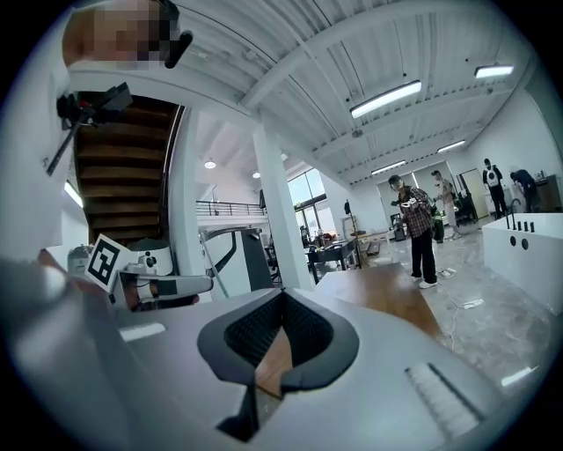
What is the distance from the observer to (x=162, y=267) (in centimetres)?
109.0

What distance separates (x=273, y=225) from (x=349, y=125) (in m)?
2.402

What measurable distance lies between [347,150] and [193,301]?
375.9 centimetres

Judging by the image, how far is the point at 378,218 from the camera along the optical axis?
4.393 metres

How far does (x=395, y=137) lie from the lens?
2315 millimetres

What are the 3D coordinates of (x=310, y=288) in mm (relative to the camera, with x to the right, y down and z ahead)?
(291, 701, 1330)

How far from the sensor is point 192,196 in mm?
913

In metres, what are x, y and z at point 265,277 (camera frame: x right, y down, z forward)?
(-0.206, 0.633, 1.468)

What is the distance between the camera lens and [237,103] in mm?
1197

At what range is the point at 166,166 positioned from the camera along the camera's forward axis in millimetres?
1741

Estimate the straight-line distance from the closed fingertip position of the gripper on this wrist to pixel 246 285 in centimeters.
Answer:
138.5

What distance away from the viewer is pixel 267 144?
1469mm

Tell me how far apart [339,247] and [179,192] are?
6.039 ft

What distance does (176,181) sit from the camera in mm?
1194

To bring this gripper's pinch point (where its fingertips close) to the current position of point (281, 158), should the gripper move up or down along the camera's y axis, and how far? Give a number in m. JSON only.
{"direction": "up", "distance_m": 0.886}

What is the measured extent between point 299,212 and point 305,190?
3.764ft

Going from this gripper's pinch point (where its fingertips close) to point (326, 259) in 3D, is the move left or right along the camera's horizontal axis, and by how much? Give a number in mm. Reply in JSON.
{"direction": "right", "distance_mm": 568}

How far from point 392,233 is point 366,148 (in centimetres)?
318.2

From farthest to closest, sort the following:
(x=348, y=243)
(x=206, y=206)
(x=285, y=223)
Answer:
(x=206, y=206) → (x=348, y=243) → (x=285, y=223)

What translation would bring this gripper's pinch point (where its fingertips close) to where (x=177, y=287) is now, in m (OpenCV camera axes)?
(-0.128, 0.029, 0.027)

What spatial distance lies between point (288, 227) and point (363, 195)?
474.8cm

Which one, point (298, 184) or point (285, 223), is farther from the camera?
point (298, 184)

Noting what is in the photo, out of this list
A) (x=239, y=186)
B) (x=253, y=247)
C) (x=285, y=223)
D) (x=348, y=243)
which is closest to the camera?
(x=285, y=223)

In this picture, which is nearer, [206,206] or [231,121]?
[231,121]

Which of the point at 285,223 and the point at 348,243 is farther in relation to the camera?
the point at 348,243

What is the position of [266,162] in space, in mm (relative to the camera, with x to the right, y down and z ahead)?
(-187, -711, 1466)

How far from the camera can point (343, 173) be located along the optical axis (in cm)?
406.5
